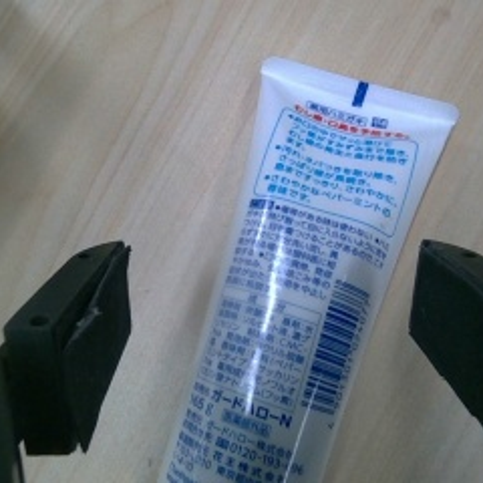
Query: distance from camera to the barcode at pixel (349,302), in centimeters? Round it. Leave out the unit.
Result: 11
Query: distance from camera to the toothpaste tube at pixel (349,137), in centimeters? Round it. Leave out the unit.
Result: 13
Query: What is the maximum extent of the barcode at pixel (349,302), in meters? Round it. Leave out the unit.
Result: 0.03
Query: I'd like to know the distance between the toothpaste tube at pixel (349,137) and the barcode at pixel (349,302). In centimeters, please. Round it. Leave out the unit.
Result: 5
